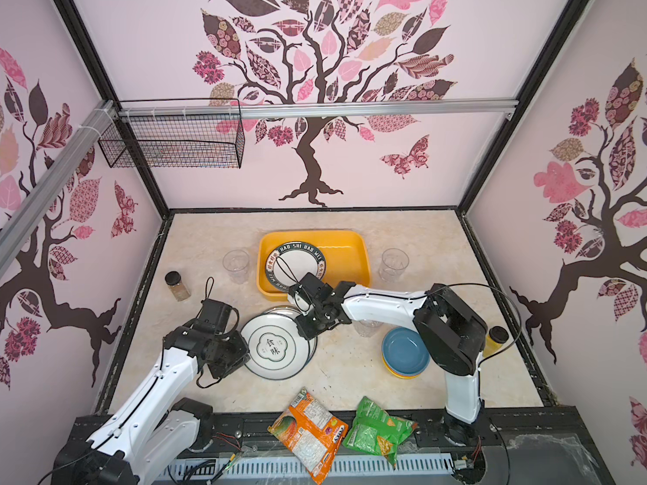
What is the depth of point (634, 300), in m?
0.643
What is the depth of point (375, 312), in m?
0.603
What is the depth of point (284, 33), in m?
0.802
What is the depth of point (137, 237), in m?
1.077
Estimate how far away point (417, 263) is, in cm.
107.8
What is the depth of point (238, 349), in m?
0.737
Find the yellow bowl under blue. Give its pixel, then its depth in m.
(403, 377), 0.797 m
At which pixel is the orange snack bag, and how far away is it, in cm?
(309, 433), 73.5 cm
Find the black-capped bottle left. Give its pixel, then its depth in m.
(179, 291), 0.945 m
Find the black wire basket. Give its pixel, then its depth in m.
(200, 141), 0.809 m
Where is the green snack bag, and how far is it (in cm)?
(374, 430), 71.4 cm
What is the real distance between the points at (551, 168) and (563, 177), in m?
0.046
